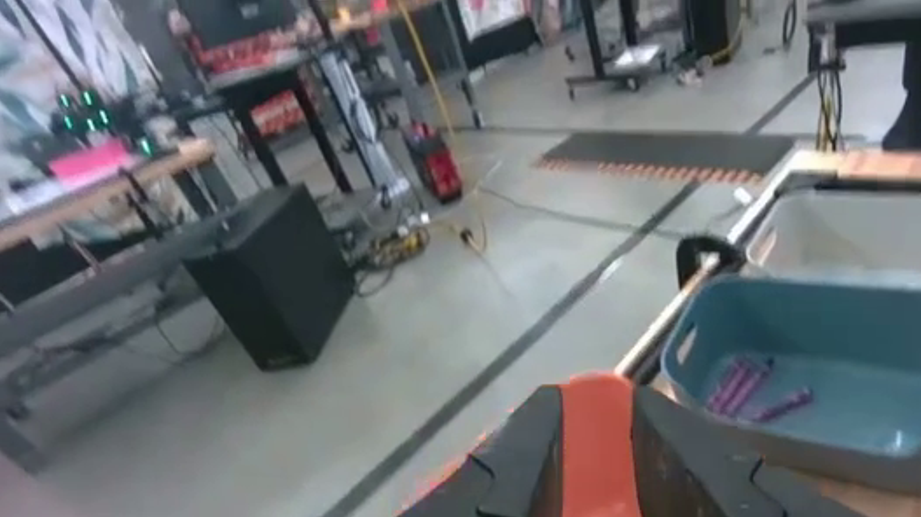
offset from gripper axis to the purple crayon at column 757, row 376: Right: 17.2 cm, down: 16.4 cm.
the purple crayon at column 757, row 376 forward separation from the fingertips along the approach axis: 34.7 cm.
